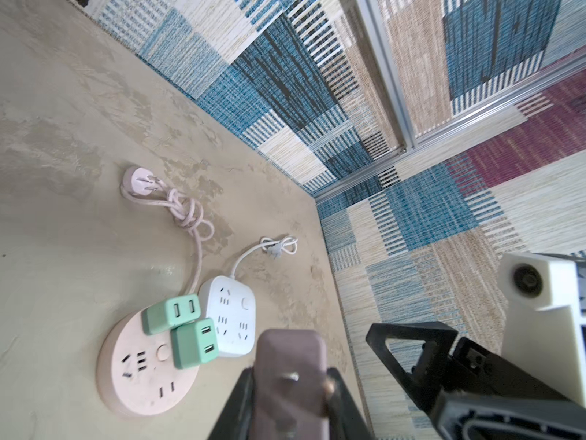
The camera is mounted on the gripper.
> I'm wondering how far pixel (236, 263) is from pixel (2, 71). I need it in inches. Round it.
Roughly 14 in.
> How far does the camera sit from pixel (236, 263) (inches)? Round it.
17 in, roughly.
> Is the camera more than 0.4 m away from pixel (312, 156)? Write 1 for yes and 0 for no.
1
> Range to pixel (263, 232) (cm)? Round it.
It's roughly 57 cm from the lens.
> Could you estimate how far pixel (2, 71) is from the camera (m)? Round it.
I'd estimate 0.26 m.
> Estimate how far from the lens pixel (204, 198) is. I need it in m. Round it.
Pixel (204, 198) sits about 0.45 m away.
